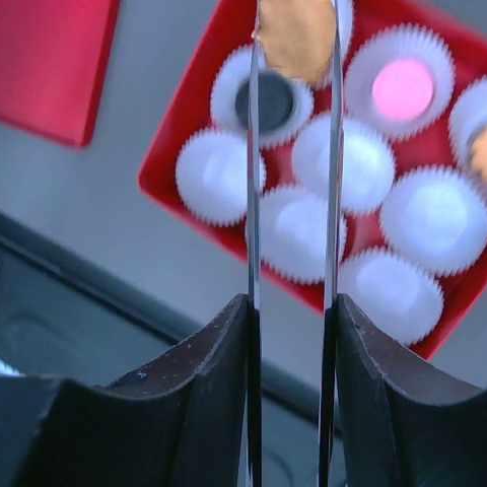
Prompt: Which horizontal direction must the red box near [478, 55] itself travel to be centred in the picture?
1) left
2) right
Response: 1

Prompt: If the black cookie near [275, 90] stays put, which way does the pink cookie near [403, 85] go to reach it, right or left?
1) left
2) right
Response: 1

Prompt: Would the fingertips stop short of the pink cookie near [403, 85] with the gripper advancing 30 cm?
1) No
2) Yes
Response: 1

